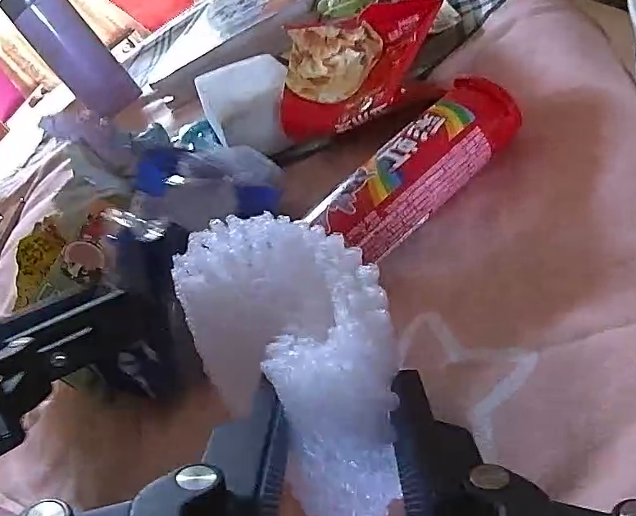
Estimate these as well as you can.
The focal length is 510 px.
<question>Of point 24,300 and point 129,38, which is a longer way from the camera?</question>
<answer>Point 129,38</answer>
<question>Along the viewing direction, how far away is point 521,445? I need it in metres.</question>
<answer>0.103 m</answer>
<question>what depth is point 410,186 at
I need it in metres.</question>
<answer>0.158 m</answer>
<question>Based on this photo, what's the distance between point 140,405 and point 521,445? I need it in metres.</question>
<answer>0.145 m</answer>
